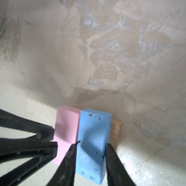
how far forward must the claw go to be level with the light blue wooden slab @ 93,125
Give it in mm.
12 millimetres
